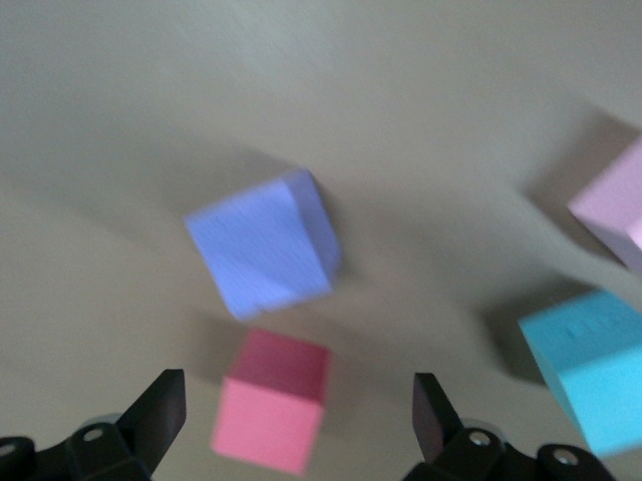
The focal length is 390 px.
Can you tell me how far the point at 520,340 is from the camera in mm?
271

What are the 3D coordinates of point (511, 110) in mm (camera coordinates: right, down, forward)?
(109, -78, 224)

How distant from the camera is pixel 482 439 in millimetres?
103

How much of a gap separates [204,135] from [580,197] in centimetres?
23.7

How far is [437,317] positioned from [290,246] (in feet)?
0.43

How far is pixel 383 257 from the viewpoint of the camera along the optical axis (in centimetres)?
26.0

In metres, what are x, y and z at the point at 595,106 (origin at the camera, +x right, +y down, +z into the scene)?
(0.155, -0.079, 0.220)

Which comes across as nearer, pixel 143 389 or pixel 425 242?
pixel 425 242

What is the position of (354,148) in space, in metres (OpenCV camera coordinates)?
(0.019, -0.059, 0.239)

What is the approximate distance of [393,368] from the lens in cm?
28.7

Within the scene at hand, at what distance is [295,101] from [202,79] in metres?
0.06

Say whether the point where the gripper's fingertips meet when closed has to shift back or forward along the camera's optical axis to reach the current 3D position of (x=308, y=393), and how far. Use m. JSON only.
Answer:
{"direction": "forward", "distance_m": 0.075}

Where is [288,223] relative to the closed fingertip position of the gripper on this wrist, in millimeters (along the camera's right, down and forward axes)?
(-8, -73, 31)

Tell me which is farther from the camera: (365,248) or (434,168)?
(365,248)

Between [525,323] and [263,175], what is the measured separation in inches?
7.99

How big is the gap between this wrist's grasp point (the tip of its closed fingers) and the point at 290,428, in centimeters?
9.1

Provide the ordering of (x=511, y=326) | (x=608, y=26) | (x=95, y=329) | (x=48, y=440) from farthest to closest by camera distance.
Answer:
(x=48, y=440)
(x=95, y=329)
(x=511, y=326)
(x=608, y=26)

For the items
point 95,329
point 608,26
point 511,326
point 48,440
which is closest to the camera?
point 608,26

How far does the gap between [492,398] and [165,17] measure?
336 millimetres

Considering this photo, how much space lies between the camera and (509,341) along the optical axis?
272mm

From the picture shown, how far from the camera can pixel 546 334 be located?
0.813 ft

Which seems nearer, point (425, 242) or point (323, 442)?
point (425, 242)

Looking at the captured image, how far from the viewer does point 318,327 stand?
11.07 inches

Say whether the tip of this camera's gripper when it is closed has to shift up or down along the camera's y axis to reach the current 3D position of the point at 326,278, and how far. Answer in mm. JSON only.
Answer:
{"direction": "up", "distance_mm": 45}

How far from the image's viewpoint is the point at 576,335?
0.771 ft

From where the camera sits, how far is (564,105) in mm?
221

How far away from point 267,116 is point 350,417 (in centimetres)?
23.1
